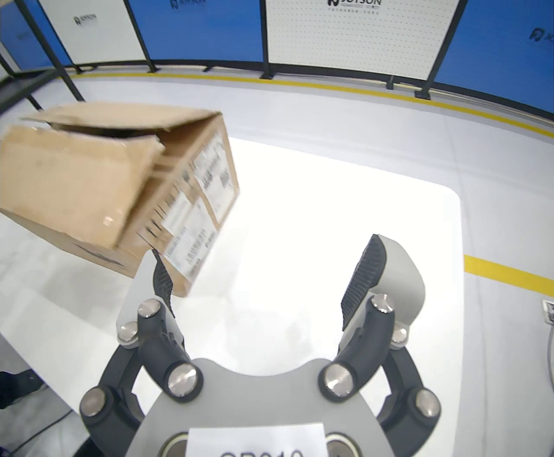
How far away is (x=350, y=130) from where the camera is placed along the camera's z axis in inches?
62.41

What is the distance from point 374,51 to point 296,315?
7.742 ft

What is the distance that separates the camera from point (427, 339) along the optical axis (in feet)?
0.902

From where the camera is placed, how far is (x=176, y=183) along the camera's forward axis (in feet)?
0.836

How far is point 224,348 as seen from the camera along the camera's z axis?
284 millimetres

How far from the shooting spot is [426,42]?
1.547 m

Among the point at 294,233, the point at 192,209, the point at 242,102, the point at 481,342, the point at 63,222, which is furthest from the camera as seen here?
the point at 242,102

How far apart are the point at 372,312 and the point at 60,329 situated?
0.451 meters

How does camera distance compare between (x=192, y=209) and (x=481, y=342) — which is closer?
(x=192, y=209)

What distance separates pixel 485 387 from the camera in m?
0.710

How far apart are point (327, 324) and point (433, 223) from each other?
26.7cm

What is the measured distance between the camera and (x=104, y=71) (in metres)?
2.531

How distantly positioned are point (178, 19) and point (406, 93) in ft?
7.685

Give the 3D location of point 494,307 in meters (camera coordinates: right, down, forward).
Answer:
(0.985, 0.356, 0.869)

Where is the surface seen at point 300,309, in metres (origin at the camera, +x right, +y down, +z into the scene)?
(0.038, 0.121, 0.305)

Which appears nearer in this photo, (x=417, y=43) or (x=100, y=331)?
(x=100, y=331)

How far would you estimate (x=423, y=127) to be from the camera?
1.573m

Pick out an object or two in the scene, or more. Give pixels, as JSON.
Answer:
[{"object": "box", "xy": [86, 181]}]
